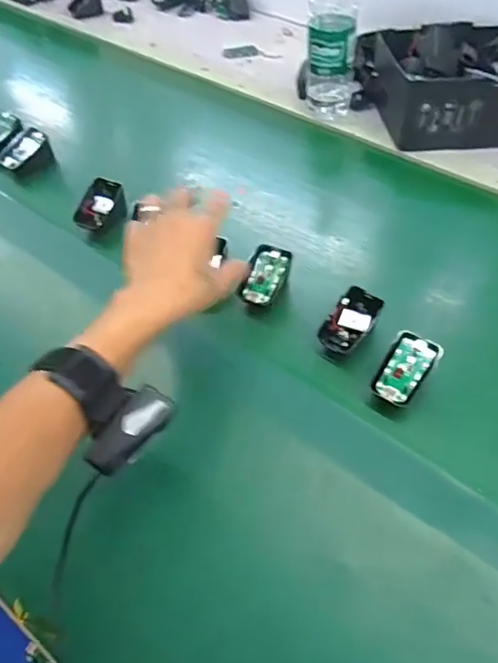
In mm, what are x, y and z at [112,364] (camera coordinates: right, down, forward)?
(-97, 26, 357)

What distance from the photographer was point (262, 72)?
94.4 centimetres

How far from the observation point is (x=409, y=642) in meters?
0.332

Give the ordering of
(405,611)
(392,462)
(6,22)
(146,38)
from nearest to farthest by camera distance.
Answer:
(405,611), (392,462), (146,38), (6,22)

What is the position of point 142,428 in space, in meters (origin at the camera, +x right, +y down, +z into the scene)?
(-0.076, 0.071, 0.350)

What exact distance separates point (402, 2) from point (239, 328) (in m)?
0.721

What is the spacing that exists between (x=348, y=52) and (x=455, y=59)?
15.3cm

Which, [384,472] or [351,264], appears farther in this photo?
[351,264]

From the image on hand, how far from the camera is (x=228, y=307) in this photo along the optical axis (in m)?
0.556

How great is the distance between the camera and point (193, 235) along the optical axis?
1.421ft

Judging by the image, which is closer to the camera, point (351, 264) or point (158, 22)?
point (351, 264)

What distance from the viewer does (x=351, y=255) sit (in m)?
0.587

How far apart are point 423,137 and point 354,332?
0.366 metres

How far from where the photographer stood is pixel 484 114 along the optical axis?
67.3 cm

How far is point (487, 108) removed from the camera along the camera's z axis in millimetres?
669

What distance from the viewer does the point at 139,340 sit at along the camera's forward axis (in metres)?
0.378

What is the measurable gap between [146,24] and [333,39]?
0.514 meters

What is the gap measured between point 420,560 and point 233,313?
0.318m

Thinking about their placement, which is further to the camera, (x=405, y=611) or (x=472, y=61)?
(x=472, y=61)

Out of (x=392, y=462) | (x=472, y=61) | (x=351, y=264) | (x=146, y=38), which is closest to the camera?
(x=392, y=462)

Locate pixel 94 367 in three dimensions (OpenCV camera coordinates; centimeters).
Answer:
(-10.6, 2.7, 34.7)

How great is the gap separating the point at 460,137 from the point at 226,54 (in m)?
0.495

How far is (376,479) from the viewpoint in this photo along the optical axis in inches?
15.26
